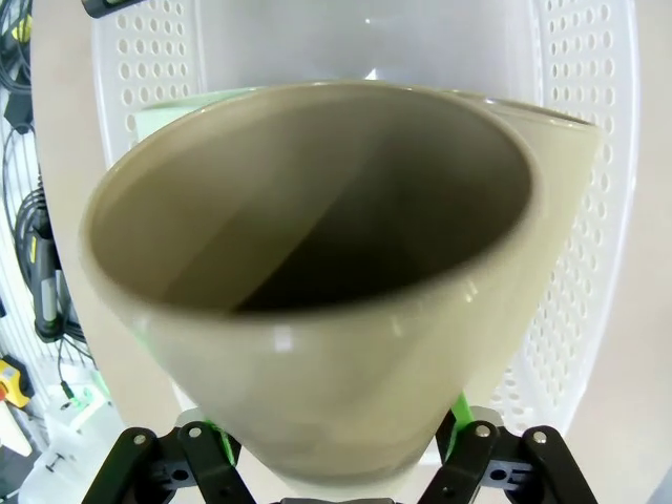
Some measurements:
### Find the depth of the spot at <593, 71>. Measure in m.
0.121 metres.

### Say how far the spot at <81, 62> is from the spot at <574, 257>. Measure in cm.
33.0 centimetres.

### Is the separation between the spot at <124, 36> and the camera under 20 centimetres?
Yes.

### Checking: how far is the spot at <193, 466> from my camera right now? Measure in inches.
3.3 inches.

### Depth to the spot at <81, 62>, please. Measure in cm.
20.0 centimetres.

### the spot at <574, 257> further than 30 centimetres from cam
No.

